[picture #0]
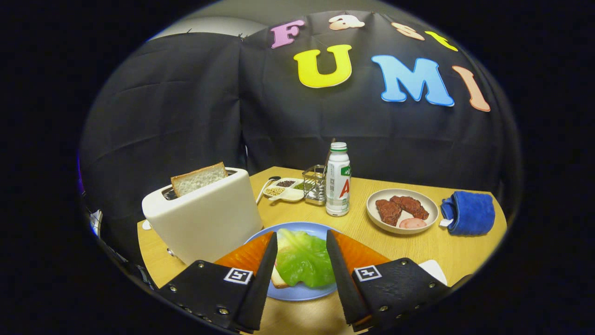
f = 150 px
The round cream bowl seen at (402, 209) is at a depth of 33.1cm.
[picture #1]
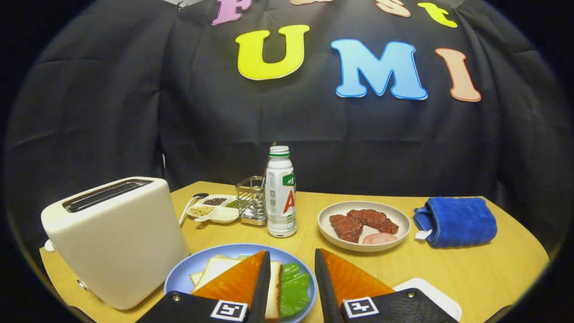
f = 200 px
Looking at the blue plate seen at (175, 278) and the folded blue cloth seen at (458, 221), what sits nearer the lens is the blue plate.
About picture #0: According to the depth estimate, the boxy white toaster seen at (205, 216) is 19.6cm from the camera.
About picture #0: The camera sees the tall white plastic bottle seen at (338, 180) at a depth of 34.7cm.
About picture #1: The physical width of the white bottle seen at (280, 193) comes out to 5.9cm.
